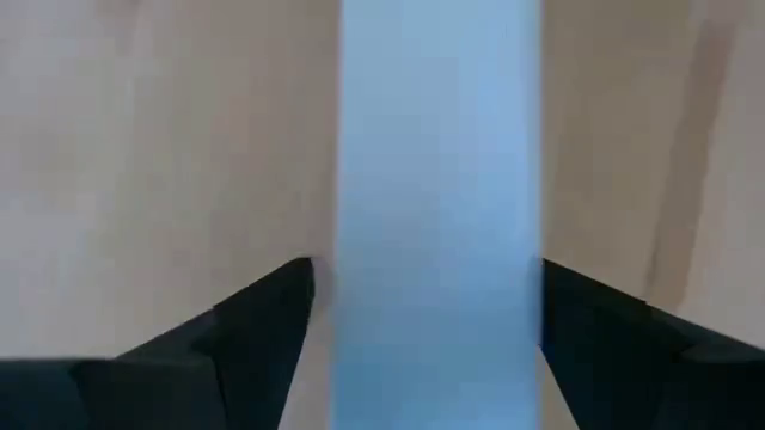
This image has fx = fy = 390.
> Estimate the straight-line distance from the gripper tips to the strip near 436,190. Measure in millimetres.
28 millimetres
